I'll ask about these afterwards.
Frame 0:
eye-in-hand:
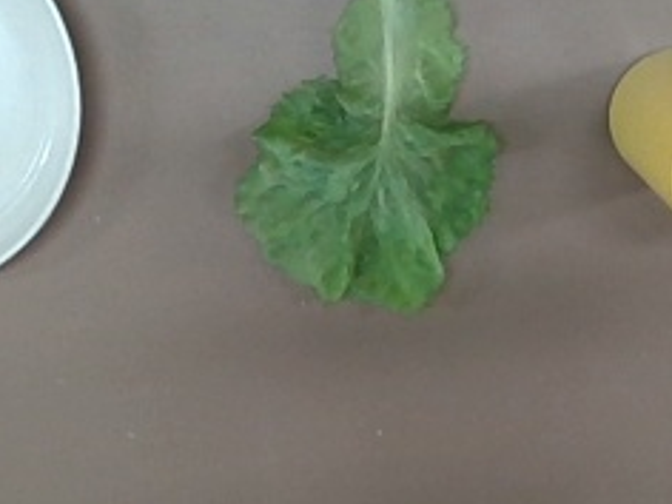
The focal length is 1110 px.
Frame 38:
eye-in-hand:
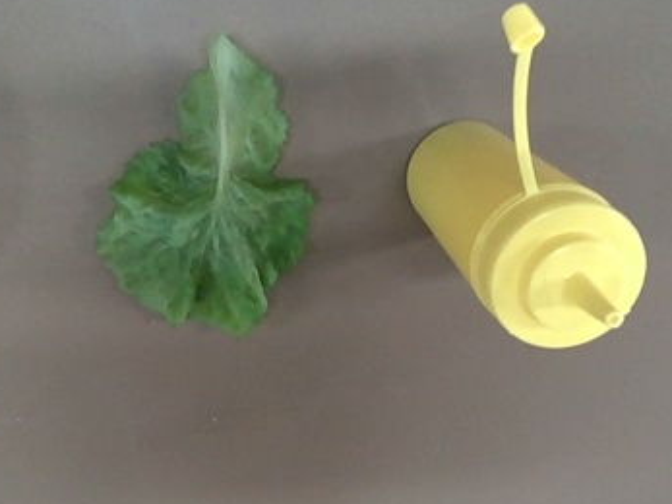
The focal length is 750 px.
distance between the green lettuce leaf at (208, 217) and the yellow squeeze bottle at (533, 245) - 20 cm
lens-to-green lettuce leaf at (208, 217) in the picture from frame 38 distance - 43 cm
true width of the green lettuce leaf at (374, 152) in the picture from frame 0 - 11 cm
